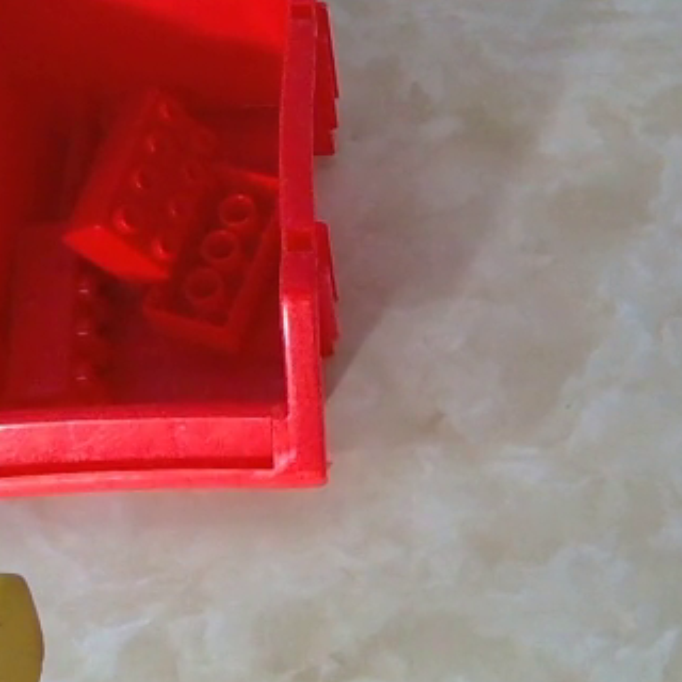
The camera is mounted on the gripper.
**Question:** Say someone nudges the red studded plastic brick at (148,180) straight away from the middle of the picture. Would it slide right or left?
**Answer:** left

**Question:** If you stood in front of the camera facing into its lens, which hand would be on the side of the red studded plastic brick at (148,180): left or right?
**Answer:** right

